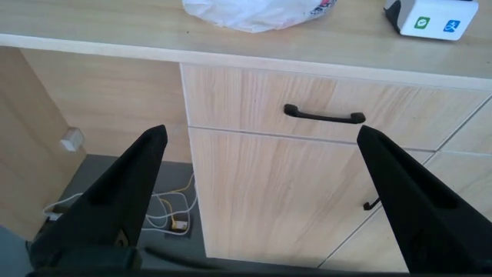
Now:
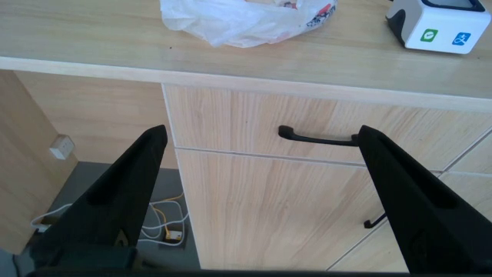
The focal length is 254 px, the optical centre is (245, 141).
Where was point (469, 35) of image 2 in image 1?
[458, 22]
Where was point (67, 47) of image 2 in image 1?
[96, 30]
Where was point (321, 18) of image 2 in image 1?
[324, 8]
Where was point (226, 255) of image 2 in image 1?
[231, 240]
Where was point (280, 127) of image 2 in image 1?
[285, 105]
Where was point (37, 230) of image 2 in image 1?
[48, 218]
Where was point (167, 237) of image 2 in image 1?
[173, 227]
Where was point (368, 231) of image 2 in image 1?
[368, 213]
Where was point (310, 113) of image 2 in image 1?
[314, 92]
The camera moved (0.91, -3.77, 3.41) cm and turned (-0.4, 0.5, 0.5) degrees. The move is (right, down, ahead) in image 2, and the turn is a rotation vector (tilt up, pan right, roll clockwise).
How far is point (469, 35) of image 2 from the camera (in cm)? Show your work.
In image 1: (458, 22)
Lens distortion: small
With the camera's turn undone = (458, 22) rotated by (0.4, -0.5, -0.5) degrees = (454, 19)
Shift in y = 19 - 35 = -16 px
Pixels from centre = 19 - 141 = -122 px
Depth = (focal length * move down - pixels from centre * move ahead) / shift = (254 * (-3.77) - (-122) * 3.41) / (-16) = (-957.58 - (-416.02)) / (-16) = -541.56 / (-16) = 33.8 cm
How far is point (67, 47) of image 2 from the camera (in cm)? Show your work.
In image 1: (96, 30)
Lens distortion: small
With the camera's turn undone = (96, 30) rotated by (0.4, -0.5, -0.5) degrees = (92, 29)
Shift in x = 92 - 67 = 25 px
Pixels from centre = 92 - 245 = -153 px
Depth = (focal length * move right - pixels from centre * move ahead) / shift = (254 * 0.91 - (-153) * 3.41) / 25 = (231.14 - (-521.73)) / 25 = 752.87 / 25 = 30.1 cm
